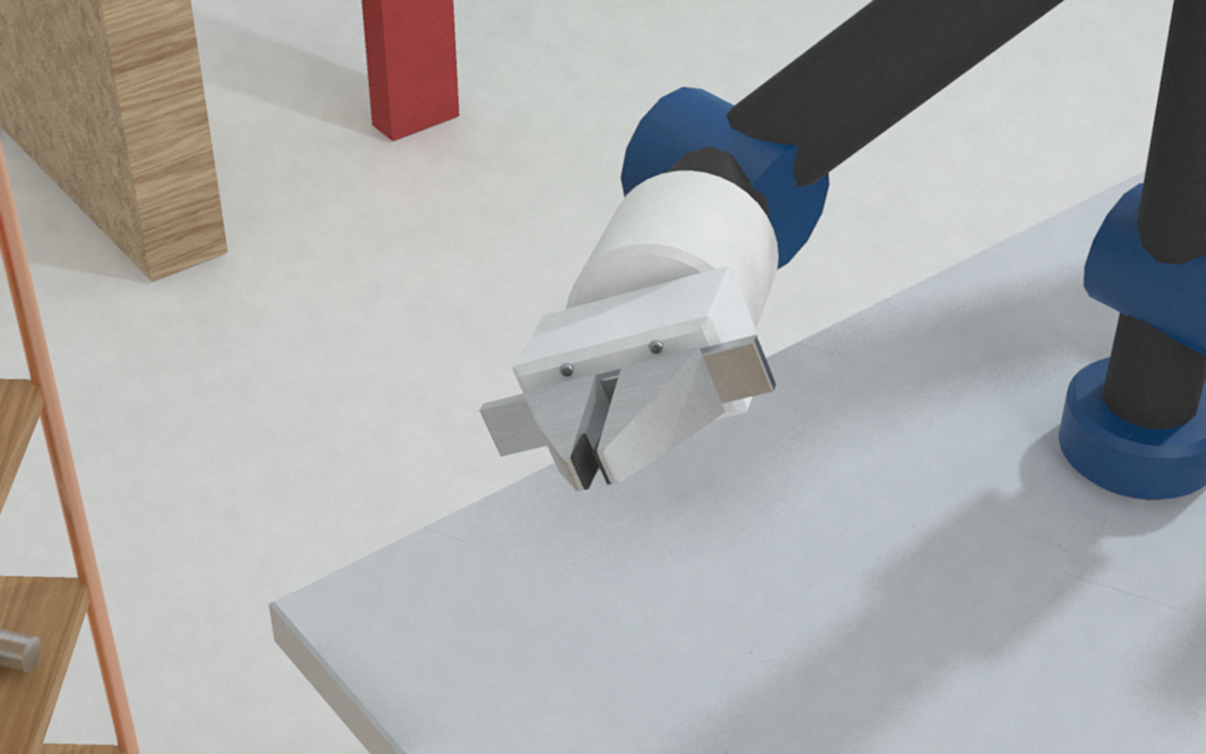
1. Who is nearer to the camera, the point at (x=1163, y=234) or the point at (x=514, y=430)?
Between the point at (x=1163, y=234) and the point at (x=514, y=430), the one closer to the camera is the point at (x=514, y=430).
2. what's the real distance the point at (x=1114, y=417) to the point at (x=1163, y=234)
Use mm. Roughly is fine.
The distance from the point at (x=1114, y=417) to the point at (x=1163, y=234) is 113 millimeters.
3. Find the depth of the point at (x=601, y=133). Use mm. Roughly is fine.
The point at (x=601, y=133) is at a depth of 2801 millimeters.
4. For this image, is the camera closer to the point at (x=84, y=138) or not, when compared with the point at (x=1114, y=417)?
No
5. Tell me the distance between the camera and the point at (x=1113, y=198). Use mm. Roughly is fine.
The image puts the point at (x=1113, y=198) at a depth of 1158 millimeters.
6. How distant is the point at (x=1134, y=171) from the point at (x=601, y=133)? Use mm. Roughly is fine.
The 3D distance between the point at (x=601, y=133) and the point at (x=1134, y=171) comes to 764 millimeters.
